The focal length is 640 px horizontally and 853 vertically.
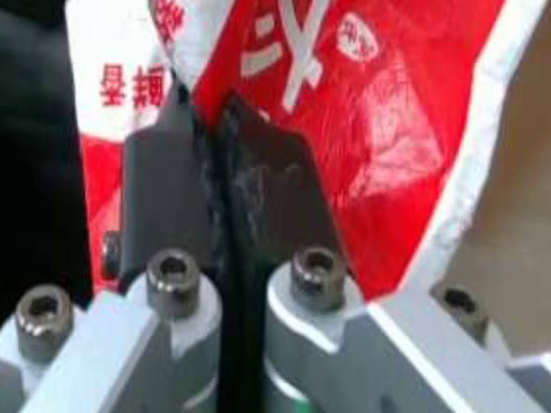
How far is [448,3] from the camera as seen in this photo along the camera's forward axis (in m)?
0.17

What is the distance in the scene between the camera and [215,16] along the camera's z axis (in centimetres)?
12.6

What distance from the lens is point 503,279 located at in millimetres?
692

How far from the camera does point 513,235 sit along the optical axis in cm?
72.4
